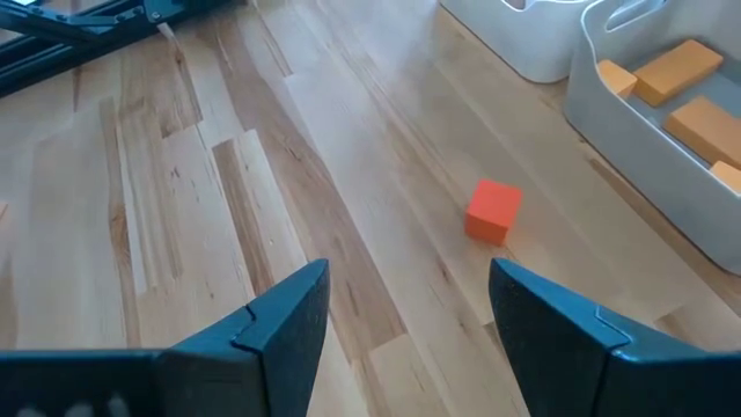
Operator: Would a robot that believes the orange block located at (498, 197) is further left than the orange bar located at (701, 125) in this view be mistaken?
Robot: no
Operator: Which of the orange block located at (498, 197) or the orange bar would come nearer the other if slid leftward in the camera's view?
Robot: the orange bar
